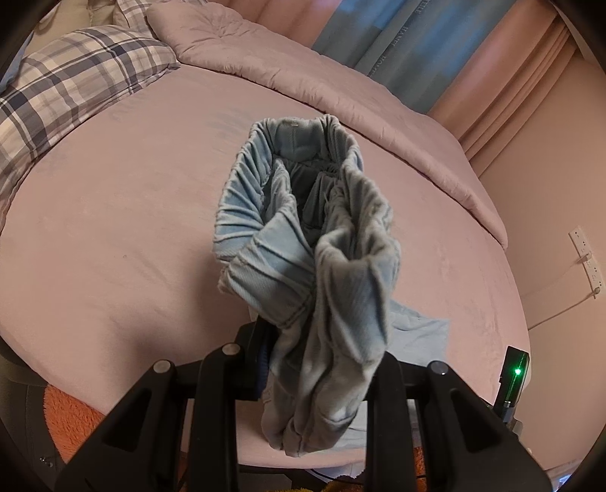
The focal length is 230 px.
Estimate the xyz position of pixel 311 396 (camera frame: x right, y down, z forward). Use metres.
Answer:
(0.003, 0.051, 0.069)

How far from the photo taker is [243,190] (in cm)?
9.8

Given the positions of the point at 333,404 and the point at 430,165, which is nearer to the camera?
the point at 333,404

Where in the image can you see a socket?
[587, 257]

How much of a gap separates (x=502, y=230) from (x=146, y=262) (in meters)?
1.143

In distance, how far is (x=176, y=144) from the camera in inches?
10.84

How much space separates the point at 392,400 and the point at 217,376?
52mm

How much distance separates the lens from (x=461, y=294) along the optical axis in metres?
0.386

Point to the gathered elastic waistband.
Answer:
(303, 235)

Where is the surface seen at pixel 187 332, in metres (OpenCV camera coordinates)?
(-0.095, 0.068, 0.165)

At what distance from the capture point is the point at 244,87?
0.463 meters

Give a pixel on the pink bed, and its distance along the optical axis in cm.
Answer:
(114,235), 17.4 cm

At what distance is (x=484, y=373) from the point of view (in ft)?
0.974

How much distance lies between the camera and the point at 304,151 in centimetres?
11.3

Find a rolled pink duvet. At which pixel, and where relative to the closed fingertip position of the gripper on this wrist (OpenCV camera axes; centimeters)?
[322, 95], offset (4.9, -43.6, 38.6)

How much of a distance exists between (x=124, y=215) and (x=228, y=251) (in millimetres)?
191

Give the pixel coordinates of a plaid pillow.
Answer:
(64, 87)

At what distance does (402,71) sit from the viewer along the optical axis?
93.2 cm

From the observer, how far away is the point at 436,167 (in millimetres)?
603

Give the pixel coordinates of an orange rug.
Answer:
[72, 420]

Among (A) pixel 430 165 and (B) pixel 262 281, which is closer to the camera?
(B) pixel 262 281

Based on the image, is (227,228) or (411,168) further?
(411,168)

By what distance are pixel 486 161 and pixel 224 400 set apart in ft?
5.910
